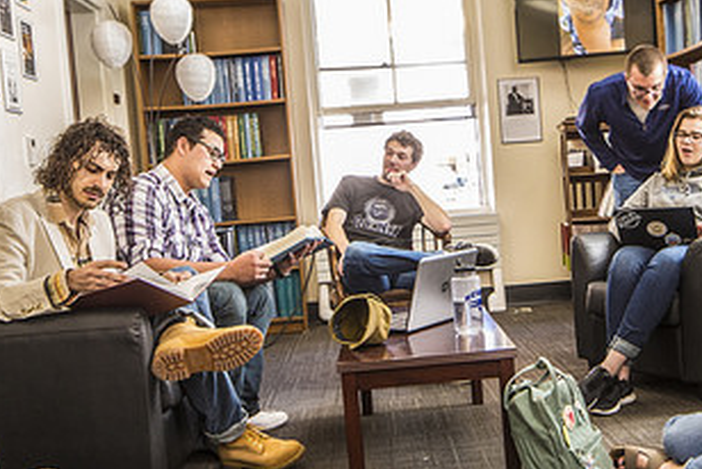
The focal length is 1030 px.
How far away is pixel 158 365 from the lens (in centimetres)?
266

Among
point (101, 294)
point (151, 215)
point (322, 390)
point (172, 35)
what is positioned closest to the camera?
point (101, 294)

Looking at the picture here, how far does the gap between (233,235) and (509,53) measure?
2.13m

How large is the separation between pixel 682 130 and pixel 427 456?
162 centimetres

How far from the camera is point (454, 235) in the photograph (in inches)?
260

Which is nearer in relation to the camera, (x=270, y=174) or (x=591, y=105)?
(x=591, y=105)

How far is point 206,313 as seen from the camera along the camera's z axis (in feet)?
10.8

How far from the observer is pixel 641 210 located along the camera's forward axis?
376 centimetres

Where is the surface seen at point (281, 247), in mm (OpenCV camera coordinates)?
(-221, 42, 3377)

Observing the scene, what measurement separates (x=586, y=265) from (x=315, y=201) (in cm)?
292

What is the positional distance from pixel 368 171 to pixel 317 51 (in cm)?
86

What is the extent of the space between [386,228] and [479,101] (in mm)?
2407

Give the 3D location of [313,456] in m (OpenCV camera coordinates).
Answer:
(-0.12, 0.71, 3.28)

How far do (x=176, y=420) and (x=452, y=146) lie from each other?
168 inches

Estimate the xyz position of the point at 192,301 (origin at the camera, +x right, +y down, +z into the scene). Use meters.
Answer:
(-0.43, 0.19, 2.91)

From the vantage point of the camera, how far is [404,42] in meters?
6.88

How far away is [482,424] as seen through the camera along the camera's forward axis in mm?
3504

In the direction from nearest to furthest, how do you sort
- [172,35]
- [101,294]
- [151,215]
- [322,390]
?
[101,294] → [151,215] → [322,390] → [172,35]

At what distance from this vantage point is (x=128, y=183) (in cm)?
328

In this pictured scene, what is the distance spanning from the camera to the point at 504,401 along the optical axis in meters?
2.60

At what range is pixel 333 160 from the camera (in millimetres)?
6913

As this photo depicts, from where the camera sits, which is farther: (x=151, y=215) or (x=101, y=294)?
(x=151, y=215)
